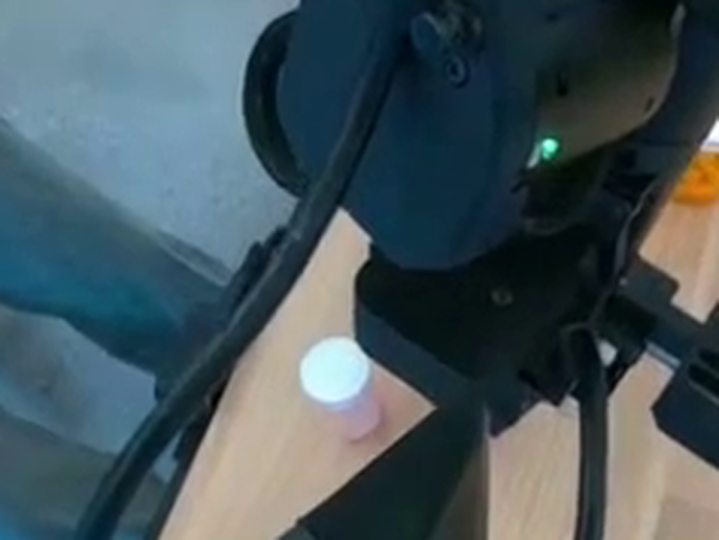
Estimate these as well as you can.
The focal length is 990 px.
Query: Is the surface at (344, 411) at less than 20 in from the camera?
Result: Yes.
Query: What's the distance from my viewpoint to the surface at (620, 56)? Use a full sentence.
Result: The distance from the camera to the surface at (620, 56) is 7.8 in.
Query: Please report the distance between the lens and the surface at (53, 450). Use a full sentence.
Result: From where the picture was taken, the surface at (53, 450) is about 35.6 in away.
